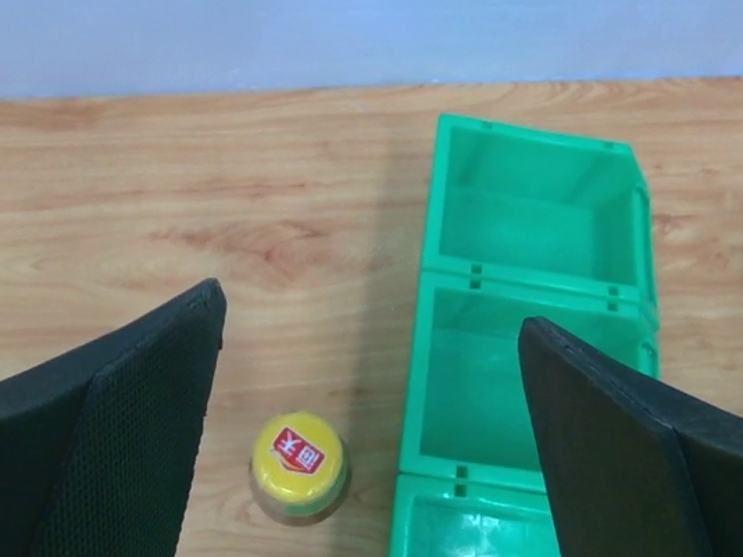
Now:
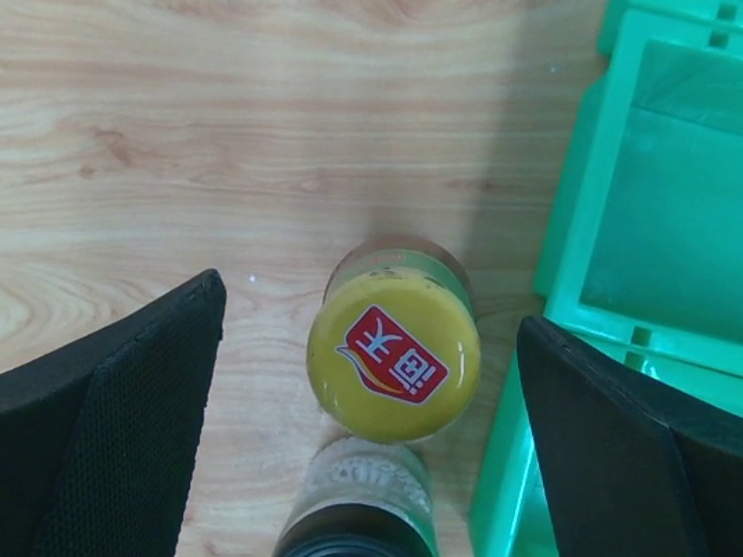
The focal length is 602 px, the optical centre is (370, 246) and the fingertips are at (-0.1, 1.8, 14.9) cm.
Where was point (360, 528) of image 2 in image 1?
out of view
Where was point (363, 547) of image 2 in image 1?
out of view
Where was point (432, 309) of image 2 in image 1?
[317, 427]
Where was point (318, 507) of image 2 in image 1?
out of view
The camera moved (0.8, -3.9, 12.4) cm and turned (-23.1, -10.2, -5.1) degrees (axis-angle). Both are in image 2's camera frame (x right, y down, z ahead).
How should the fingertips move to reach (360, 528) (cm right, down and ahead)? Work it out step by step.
Same point in image 1: out of view, so can't triangulate
Depth by eye ≈ 19.9 cm
Right of the camera = (x − centre x) × depth / focal length = (360 − 370) × 19.9 / 602 = -0.3 cm
Down from the camera = (y − centre y) × depth / focal length = (528 − 246) × 19.9 / 602 = 9.3 cm
Offset = (right, down, depth) − fingertips = (-0.3, 9.3, 19.9) − (-0.1, 1.8, 14.9) = (-0.2, 7.5, 5.0) cm
Would the fingertips close on that exact spot? no
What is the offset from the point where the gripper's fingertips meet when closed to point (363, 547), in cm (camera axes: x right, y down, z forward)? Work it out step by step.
Same point in image 1: out of view, so can't triangulate
Depth by eye ≈ 19.1 cm
Right of the camera = (x − centre x) × depth / focal length = (363 − 370) × 19.1 / 602 = -0.2 cm
Down from the camera = (y − centre y) × depth / focal length = (547 − 246) × 19.1 / 602 = 9.6 cm
Offset = (right, down, depth) − fingertips = (-0.2, 9.6, 19.1) − (-0.1, 1.8, 14.9) = (-0.1, 7.8, 4.2) cm
Would the fingertips close on that exact spot? no
